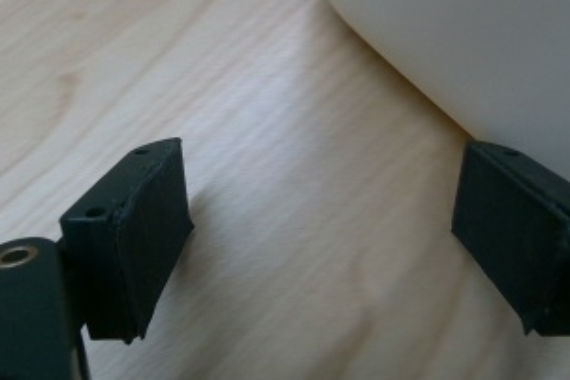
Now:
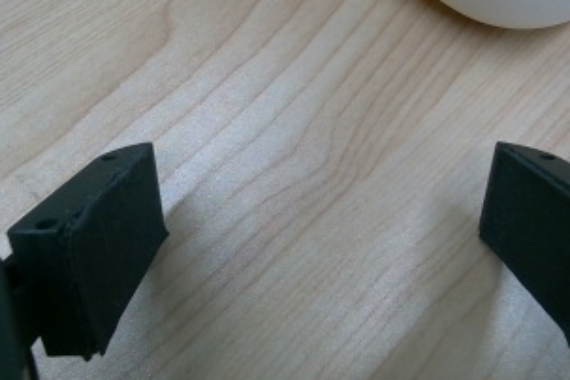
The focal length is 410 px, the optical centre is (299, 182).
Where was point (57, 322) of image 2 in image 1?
on the gripper
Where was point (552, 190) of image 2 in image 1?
on the gripper
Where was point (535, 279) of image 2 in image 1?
on the gripper
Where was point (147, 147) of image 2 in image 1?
on the gripper
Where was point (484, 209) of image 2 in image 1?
on the gripper
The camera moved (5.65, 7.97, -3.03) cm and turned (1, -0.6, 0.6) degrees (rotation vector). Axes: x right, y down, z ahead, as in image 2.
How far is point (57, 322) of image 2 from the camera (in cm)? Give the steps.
In image 1: it moves with the camera, so can't triangulate
Estimated depth ≈ 6.3 cm
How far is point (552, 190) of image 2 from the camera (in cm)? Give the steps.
In image 1: it moves with the camera, so can't triangulate
Estimated depth ≈ 7.2 cm
